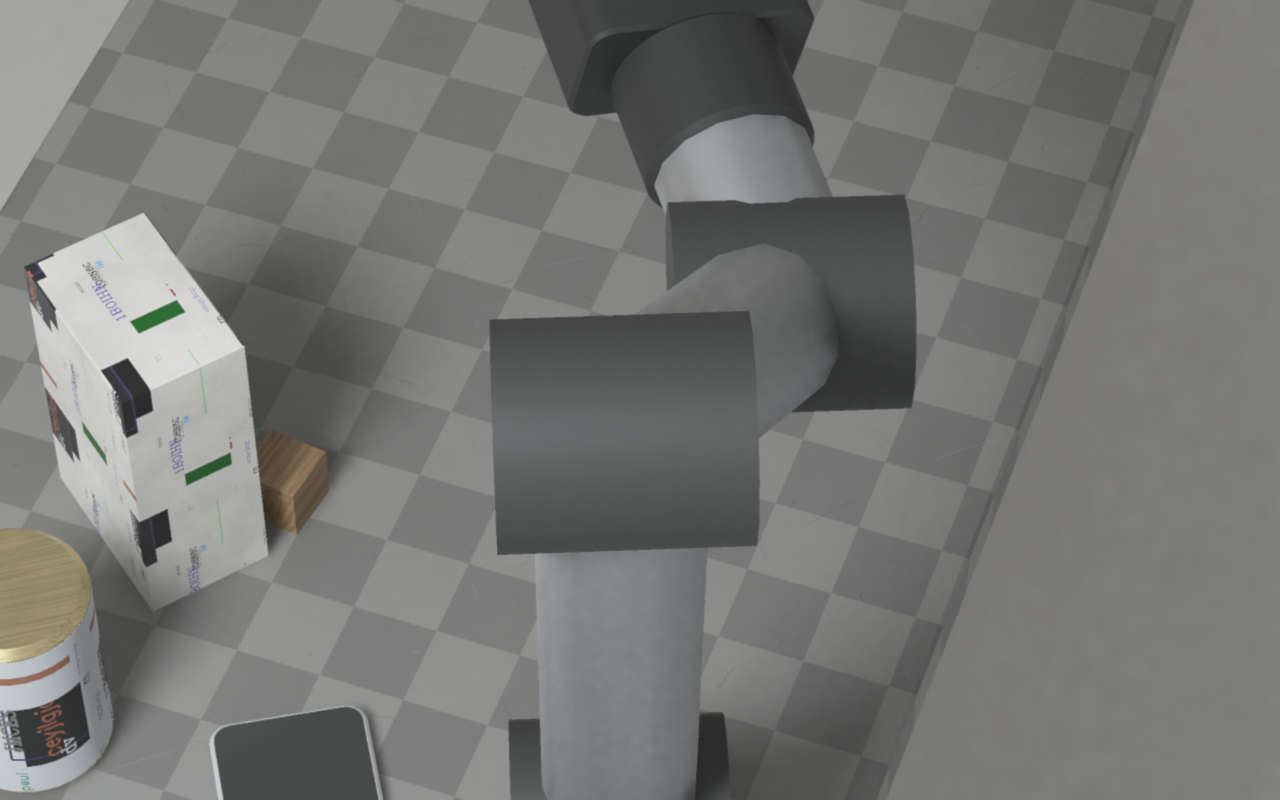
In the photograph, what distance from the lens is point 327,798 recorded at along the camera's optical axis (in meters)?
1.89

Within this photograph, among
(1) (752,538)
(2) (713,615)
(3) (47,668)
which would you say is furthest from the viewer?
(2) (713,615)

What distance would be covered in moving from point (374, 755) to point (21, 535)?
0.629ft

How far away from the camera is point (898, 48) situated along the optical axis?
7.201 feet

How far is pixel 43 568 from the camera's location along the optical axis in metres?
1.84

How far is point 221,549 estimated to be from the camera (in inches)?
77.09

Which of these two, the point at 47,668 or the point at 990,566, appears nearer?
the point at 47,668

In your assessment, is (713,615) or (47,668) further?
(713,615)

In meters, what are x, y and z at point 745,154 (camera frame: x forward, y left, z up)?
(1.627, -0.041, 0.096)

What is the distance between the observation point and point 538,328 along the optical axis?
1463 millimetres

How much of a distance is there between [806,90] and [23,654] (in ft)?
1.89

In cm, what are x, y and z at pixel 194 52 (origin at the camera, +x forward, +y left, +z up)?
(219.3, 23.5, 18.3)

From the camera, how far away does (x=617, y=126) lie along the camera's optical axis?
2.16 meters

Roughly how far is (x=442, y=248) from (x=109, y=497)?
25.4cm

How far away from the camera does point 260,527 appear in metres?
1.96

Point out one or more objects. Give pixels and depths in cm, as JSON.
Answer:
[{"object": "block", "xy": [290, 480], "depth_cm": 197.3}]

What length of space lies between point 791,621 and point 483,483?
169 mm

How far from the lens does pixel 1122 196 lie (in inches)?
123.08
